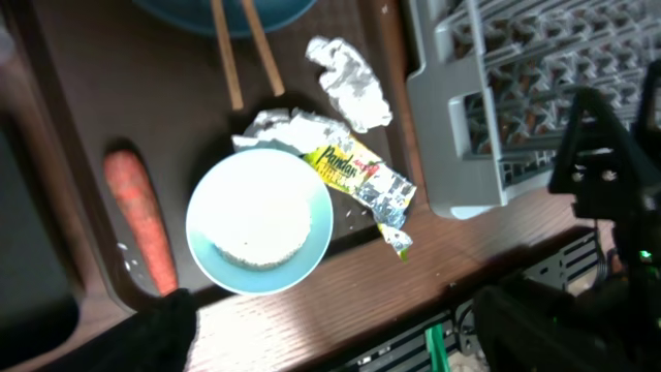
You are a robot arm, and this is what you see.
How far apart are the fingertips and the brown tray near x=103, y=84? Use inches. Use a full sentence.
The straight-line distance between the gripper tips and the brown tray near x=103, y=84 is 10.7 inches.
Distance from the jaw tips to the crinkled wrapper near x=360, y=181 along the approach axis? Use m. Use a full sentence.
Along where the gripper points, the separation between its tips and the crinkled wrapper near x=360, y=181 is 0.238 meters.
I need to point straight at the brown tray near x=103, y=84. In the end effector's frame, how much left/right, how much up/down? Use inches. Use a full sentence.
It's 7.1 inches left and 1.2 inches up in the gripper's frame.
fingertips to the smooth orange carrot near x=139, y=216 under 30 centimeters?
yes
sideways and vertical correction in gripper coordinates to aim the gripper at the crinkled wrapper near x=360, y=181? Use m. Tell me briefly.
It's 0.028 meters right and 0.073 meters down.
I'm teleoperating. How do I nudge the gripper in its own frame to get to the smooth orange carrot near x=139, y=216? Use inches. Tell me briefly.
Go 5.8 inches left, 2.4 inches down and 5.9 inches forward.
